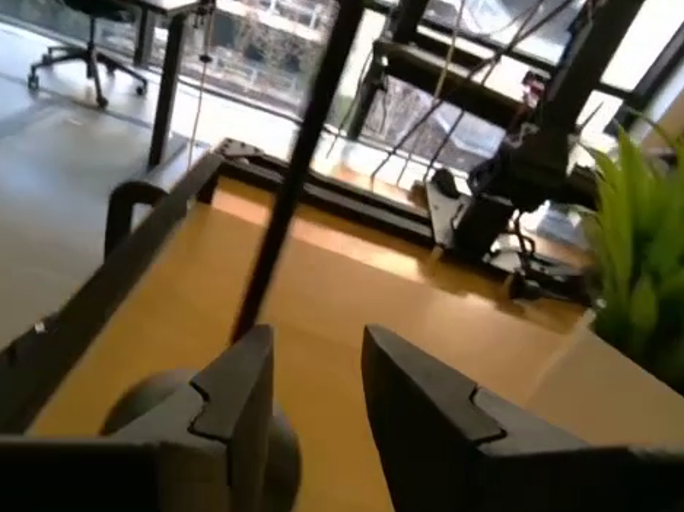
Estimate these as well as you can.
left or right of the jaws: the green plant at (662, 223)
The answer is right.
